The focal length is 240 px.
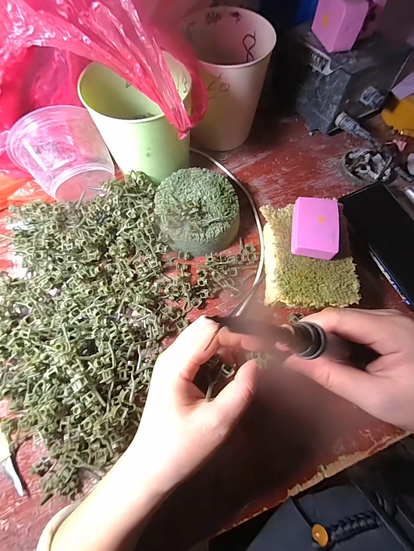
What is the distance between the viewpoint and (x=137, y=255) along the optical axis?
0.295 metres

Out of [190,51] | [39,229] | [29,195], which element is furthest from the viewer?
[29,195]

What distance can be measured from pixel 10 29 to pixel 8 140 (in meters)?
0.119

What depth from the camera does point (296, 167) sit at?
1.189 ft

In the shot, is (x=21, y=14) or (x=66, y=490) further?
(x=66, y=490)

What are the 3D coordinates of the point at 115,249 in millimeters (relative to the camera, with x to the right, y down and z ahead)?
(-109, -32, 288)

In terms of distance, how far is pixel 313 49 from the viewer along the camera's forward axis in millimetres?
328

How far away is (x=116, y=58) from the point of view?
0.195m

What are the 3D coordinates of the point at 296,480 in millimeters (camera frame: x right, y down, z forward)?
(85, 194, 229)

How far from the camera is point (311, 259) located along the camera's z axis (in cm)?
26.2

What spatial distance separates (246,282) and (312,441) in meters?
0.176

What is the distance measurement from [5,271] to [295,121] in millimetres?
476

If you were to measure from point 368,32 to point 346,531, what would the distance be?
537mm

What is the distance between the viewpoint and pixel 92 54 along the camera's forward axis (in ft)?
0.625

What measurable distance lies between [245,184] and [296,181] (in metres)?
0.076

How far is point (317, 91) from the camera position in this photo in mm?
345

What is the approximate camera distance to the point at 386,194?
324 mm

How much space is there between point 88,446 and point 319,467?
224mm

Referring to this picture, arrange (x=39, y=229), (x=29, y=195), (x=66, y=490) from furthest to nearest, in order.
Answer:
(x=29, y=195)
(x=39, y=229)
(x=66, y=490)

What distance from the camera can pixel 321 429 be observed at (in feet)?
0.798

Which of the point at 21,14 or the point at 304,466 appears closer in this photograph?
the point at 21,14

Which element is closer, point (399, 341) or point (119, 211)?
point (399, 341)

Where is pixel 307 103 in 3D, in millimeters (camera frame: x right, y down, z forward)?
(153, -262, 368)
